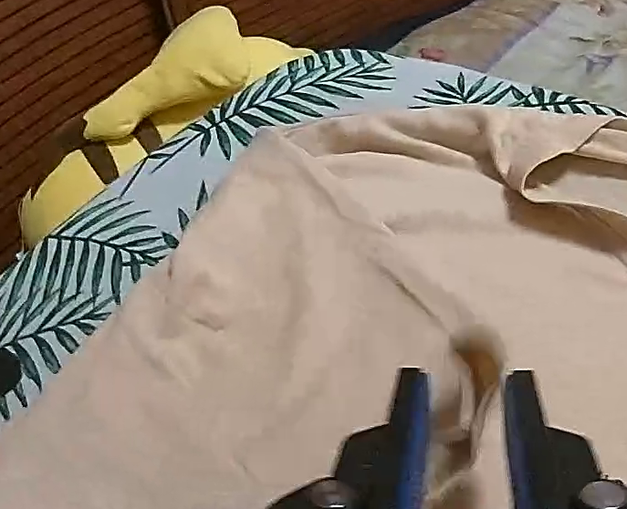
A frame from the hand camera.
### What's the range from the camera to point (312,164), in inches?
approx. 9.6 inches

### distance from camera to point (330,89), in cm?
approx. 31.0 centimeters

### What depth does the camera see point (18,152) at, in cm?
approx. 68.8 centimeters

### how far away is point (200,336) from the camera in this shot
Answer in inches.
approx. 7.8 inches

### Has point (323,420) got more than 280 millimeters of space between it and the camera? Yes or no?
no

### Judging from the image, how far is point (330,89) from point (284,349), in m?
approx. 0.175 meters

